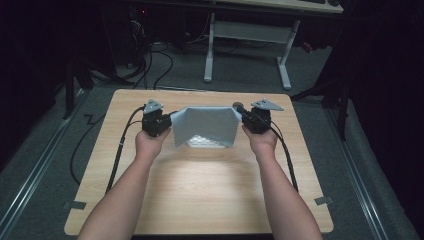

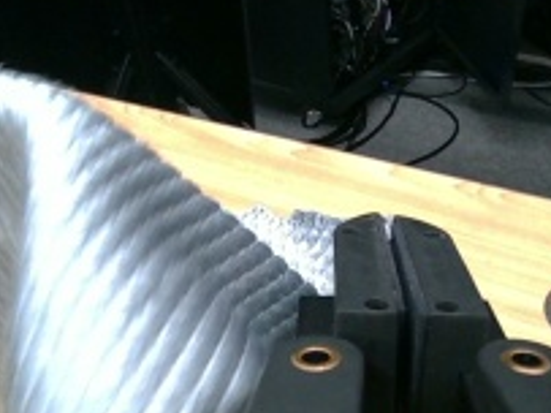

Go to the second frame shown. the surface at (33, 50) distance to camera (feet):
4.4
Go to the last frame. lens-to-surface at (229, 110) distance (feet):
5.1
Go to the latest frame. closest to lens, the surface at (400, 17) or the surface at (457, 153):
surface at (457, 153)
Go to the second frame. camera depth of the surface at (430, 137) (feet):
5.2
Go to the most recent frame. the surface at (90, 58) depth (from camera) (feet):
4.7
